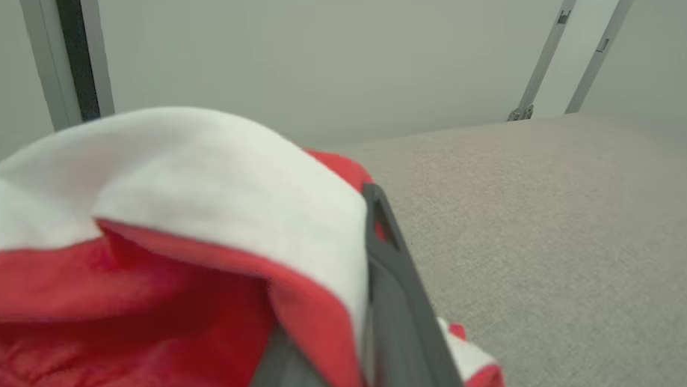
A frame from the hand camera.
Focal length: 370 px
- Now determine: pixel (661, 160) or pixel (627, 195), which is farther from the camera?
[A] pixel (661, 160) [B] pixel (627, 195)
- A
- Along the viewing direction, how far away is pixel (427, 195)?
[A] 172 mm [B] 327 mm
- B
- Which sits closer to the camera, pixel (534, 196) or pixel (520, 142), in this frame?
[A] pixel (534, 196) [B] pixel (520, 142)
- A
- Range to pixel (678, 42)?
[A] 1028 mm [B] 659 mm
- B
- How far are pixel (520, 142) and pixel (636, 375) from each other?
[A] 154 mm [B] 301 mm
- B
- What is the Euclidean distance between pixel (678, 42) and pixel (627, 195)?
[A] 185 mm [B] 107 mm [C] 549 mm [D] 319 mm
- C
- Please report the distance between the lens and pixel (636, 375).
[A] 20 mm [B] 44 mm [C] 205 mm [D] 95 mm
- C
